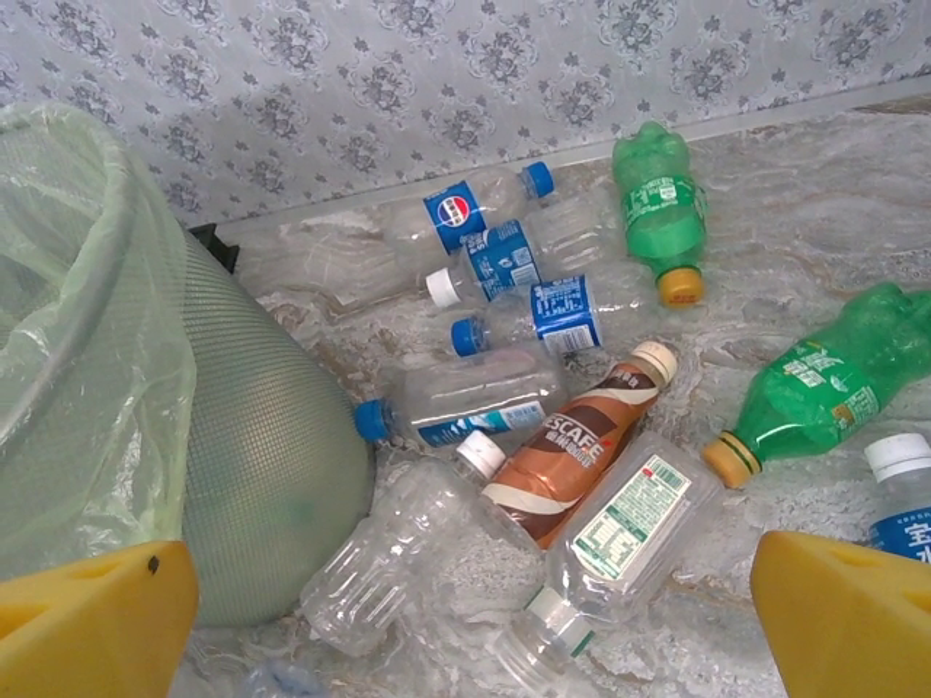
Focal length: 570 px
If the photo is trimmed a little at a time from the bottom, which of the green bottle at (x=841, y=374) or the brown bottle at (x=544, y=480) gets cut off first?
the brown bottle
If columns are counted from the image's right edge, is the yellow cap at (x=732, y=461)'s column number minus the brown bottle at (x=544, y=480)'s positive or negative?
negative
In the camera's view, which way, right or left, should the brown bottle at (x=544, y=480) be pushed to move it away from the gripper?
right
